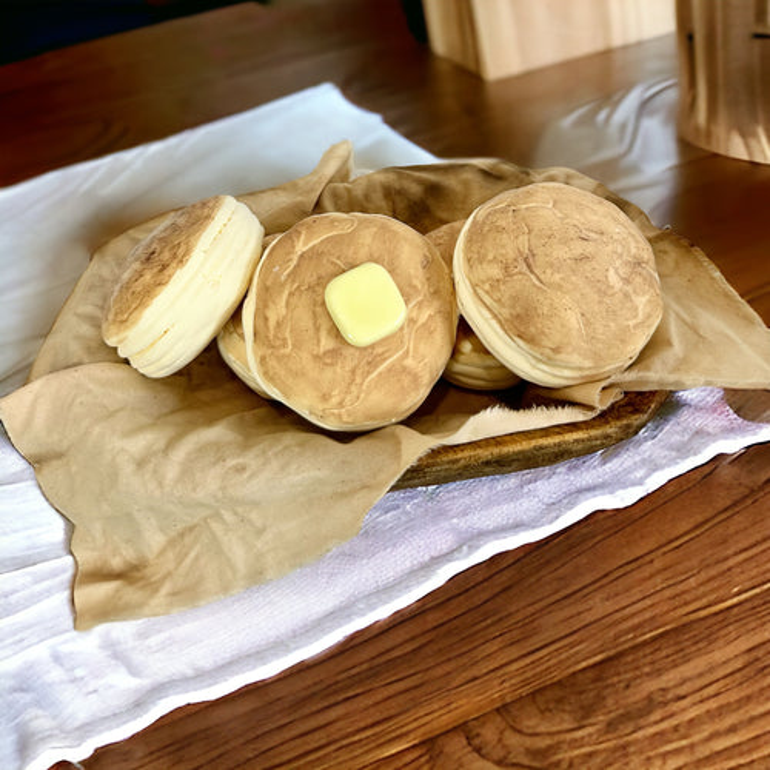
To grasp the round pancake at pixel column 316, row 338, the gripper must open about 3 inches.
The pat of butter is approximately 1 inch in width.
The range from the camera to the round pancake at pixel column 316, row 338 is 21 inches.
